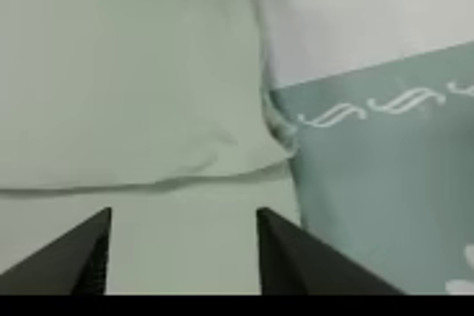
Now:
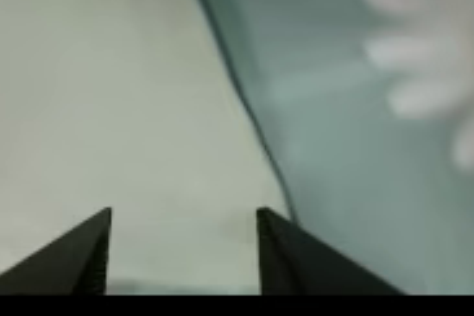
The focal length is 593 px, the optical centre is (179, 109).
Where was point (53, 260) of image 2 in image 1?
on the gripper
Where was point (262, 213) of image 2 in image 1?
on the gripper
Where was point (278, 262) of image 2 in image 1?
on the gripper
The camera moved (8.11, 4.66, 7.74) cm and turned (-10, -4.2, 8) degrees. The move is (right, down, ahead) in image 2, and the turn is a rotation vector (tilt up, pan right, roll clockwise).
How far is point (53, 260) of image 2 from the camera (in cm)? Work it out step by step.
Match in image 1: it moves with the camera, so can't triangulate
Depth by eye: about 14.7 cm
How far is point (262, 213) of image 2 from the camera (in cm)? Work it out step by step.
Match in image 1: it moves with the camera, so can't triangulate
Depth by eye: about 19.0 cm
